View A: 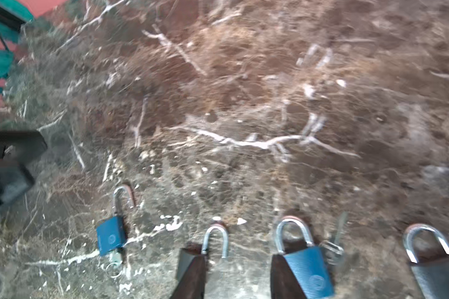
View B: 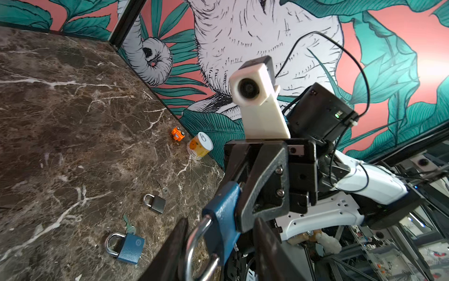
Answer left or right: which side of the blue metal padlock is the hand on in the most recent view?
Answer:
right
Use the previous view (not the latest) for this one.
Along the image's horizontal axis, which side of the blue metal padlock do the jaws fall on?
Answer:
left
